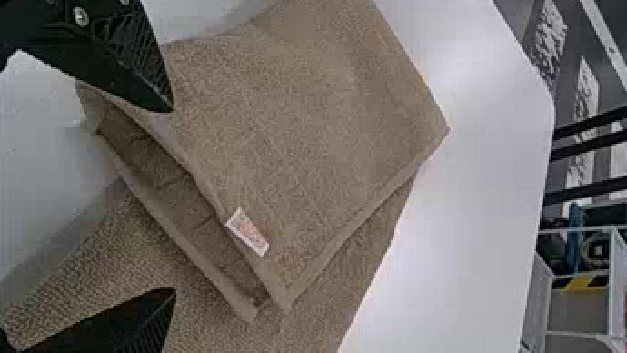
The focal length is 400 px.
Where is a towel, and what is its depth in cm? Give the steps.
Location: (304, 126)
Opposite edges: (214, 37), (345, 240)
Size in the image = √((345 − 214)² + (240 − 37)²) = 242 px
Physical size ≈ 15.4 cm
Distance = focal length × physical size ÷ size in the image = 400 × 15.4 ÷ 242 = 25.5 cm
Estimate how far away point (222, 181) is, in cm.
22.5
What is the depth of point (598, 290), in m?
1.970
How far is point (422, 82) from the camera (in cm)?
34.0
